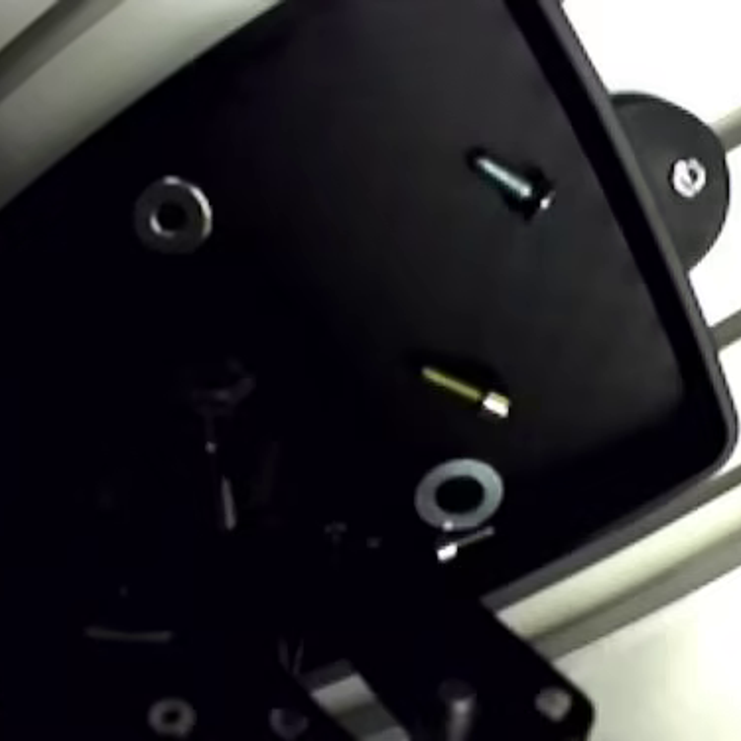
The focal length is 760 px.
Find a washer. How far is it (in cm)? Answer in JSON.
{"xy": [464, 470], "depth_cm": 19.1}
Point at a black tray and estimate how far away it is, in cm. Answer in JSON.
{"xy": [371, 269], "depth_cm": 16.7}
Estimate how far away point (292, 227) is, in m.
0.16
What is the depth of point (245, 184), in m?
0.16
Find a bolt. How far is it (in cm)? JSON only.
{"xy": [688, 170], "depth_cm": 15.0}
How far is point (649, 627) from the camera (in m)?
0.23
